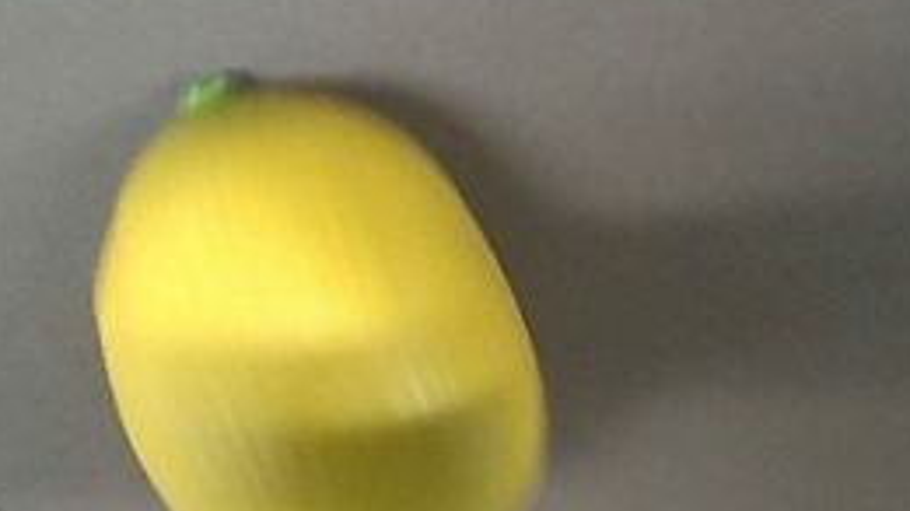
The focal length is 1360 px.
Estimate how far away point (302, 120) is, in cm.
22.1
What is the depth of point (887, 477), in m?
0.260
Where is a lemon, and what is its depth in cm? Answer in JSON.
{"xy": [316, 341], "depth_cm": 20.1}
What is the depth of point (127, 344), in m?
0.211
